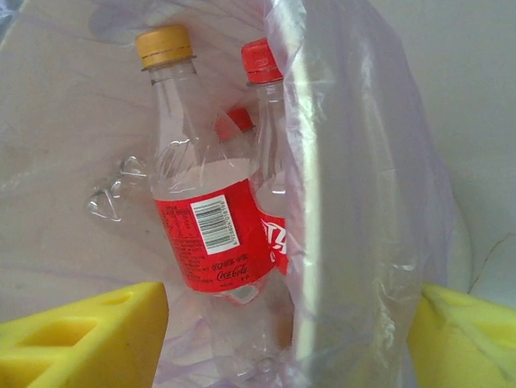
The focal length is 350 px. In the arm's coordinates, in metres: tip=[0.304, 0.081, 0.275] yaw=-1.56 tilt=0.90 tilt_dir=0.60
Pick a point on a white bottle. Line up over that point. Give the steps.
White bottle: pixel (198, 175)
Going straight down, the gripper lands at: (457, 274)
Gap right in the picture ~ -0.084 m
Gap up in the picture ~ 0.055 m
Picture right, in the arm's axes = (cos(yaw), sin(yaw)) = (cos(-1.56), sin(-1.56)) = (0.011, -1.000)
Picture up, in the arm's axes = (-sin(yaw), cos(yaw)) = (1.000, 0.011)
Move = gap right * picture right + gap up * picture up = -0.084 * (0.011, -1.000) + 0.055 * (1.000, 0.011) = (0.054, 0.085) m
New position = tip + move = (0.304, 0.081) + (0.054, 0.085) = (0.358, 0.166) m
Distance to move = sqrt(0.054**2 + 0.085**2) = 0.101 m
Lined up before moving (within 0.02 m)? 0.101 >= 0.02, so no
